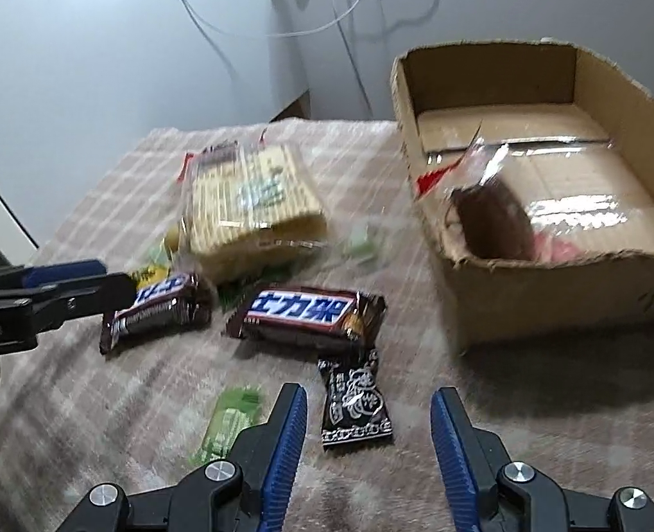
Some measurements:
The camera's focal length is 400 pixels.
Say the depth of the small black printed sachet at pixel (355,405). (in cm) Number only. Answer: 15.3
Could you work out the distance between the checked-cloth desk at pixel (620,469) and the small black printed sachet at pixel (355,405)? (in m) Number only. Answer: 0.113
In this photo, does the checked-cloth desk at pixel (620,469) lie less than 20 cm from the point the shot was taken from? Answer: yes
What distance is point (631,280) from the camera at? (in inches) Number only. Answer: 4.3
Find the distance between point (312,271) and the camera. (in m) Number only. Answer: 0.226
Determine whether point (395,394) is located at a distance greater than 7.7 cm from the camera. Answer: yes
